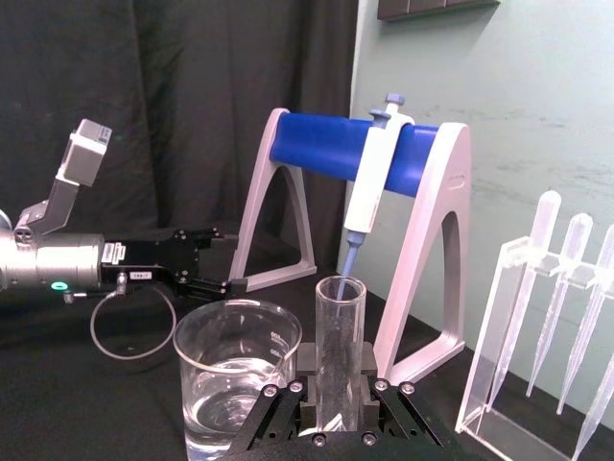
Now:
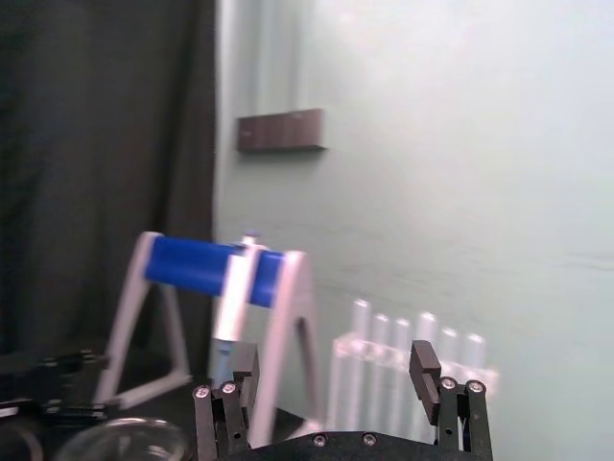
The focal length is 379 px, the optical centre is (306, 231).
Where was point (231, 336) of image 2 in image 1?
[362, 227]
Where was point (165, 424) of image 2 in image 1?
[281, 311]
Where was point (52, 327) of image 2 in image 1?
[196, 208]
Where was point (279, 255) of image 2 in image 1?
[429, 130]
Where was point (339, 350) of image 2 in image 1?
[509, 258]
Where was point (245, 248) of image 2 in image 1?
[385, 118]
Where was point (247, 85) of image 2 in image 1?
out of view
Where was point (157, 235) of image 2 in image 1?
[284, 111]
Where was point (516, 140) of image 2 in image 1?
out of view
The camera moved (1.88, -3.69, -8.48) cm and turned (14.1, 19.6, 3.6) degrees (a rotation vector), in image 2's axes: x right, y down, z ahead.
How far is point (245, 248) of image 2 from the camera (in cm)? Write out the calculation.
In image 1: (385, 118)
Lens distortion: small
Without the rotation = (385, 118) rotated by (-14.1, -19.6, -3.6) degrees = (249, 215)
Parallax in y = 215 − 248 = -33 px
Pixels from centre = 215 − 231 = -16 px
Depth = (focal length × move down − pixels from centre × move ahead) / parallax = (379 × (-3.69) − (-16) × (-8.48)) / (-33) = (-1398.51 − 135.68) / (-33) = -1534.19 / (-33) = 46.5 cm
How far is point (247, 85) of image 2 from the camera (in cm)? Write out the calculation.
In image 1: out of view, so can't triangulate
Depth by eye ≈ 101.3 cm
